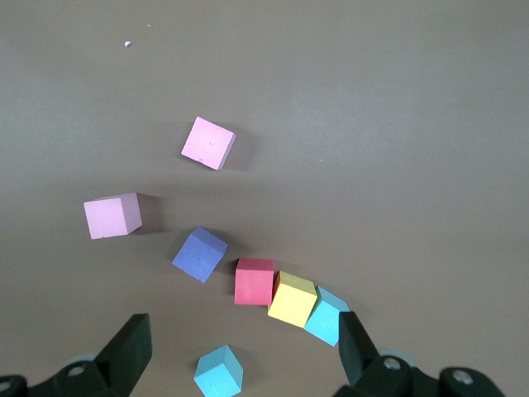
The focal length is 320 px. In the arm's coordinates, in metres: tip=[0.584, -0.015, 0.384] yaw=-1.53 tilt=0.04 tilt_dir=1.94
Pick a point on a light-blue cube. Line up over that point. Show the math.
Light-blue cube: at (219, 370)
Where the gripper would land: (267, 204)
Error right in the image ≈ -0.083 m
Error up in the image ≈ -0.272 m
Image right, in the arm's axes = (cos(yaw), sin(yaw)) = (cos(-1.53), sin(-1.53)) = (0.041, -0.999)
Image up, in the arm's axes = (-sin(yaw), cos(yaw)) = (0.999, 0.041)
Move = error right × image right + error up × image up = -0.083 × (0.041, -0.999) + (-0.272) × (0.999, 0.041) = (-0.275, 0.072) m
New position = tip + move = (0.584, -0.015) + (-0.275, 0.072) = (0.309, 0.057) m
Distance to move = √((-0.275)² + 0.072²) = 0.284 m
Lined up before the move (within 0.02 m)? 0.284 ≥ 0.02, so no
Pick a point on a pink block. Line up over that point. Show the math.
Pink block: at (208, 144)
Where the gripper would land: (267, 204)
Error right in the image ≈ -0.085 m
Error up in the image ≈ 0.102 m
Image right, in the arm's axes = (cos(yaw), sin(yaw)) = (cos(-1.53), sin(-1.53)) = (0.041, -0.999)
Image up, in the arm's axes = (-sin(yaw), cos(yaw)) = (0.999, 0.041)
Move = error right × image right + error up × image up = -0.085 × (0.041, -0.999) + 0.102 × (0.999, 0.041) = (0.098, 0.089) m
New position = tip + move = (0.584, -0.015) + (0.098, 0.089) = (0.682, 0.074) m
Distance to move = √(0.098² + 0.089²) = 0.132 m
Lined up before the move (within 0.02 m)? 0.132 ≥ 0.02, so no
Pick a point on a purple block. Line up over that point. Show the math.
Purple block: at (202, 251)
Where the gripper would land: (267, 204)
Error right in the image ≈ -0.101 m
Error up in the image ≈ -0.065 m
Image right, in the arm's axes = (cos(yaw), sin(yaw)) = (cos(-1.53), sin(-1.53)) = (0.041, -0.999)
Image up, in the arm's axes = (-sin(yaw), cos(yaw)) = (0.999, 0.041)
Move = error right × image right + error up × image up = -0.101 × (0.041, -0.999) + (-0.065) × (0.999, 0.041) = (-0.069, 0.098) m
New position = tip + move = (0.584, -0.015) + (-0.069, 0.098) = (0.515, 0.083) m
Distance to move = √((-0.069)² + 0.098²) = 0.120 m
Lined up before the move (within 0.02 m)? 0.120 ≥ 0.02, so no
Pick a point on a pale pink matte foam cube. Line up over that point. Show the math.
Pale pink matte foam cube: at (112, 215)
Where the gripper would land: (267, 204)
Error right in the image ≈ -0.238 m
Error up in the image ≈ -0.004 m
Image right, in the arm's axes = (cos(yaw), sin(yaw)) = (cos(-1.53), sin(-1.53)) = (0.041, -0.999)
Image up, in the arm's axes = (-sin(yaw), cos(yaw)) = (0.999, 0.041)
Move = error right × image right + error up × image up = -0.238 × (0.041, -0.999) + (-0.004) × (0.999, 0.041) = (-0.014, 0.238) m
New position = tip + move = (0.584, -0.015) + (-0.014, 0.238) = (0.570, 0.223) m
Distance to move = √((-0.014)² + 0.238²) = 0.238 m
Lined up before the move (within 0.02 m)? 0.238 ≥ 0.02, so no
